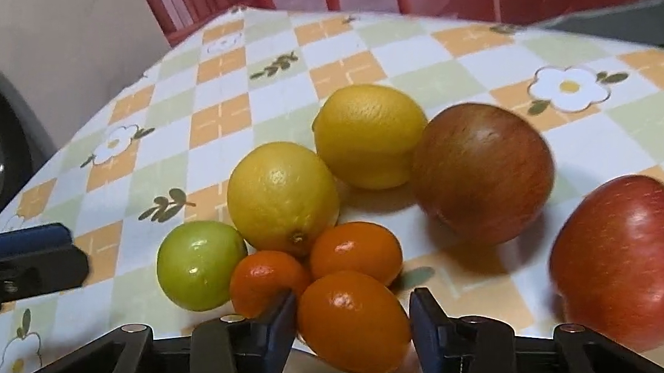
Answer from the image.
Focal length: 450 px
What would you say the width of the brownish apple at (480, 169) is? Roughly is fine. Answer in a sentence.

The brownish apple at (480, 169) is roughly 64 millimeters across.

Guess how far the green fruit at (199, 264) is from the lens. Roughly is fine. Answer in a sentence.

Along the camera's viewing axis, the green fruit at (199, 264) is 203 millimeters out.

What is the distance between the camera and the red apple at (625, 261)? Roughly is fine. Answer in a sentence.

The distance between the lens and the red apple at (625, 261) is 129 millimeters.

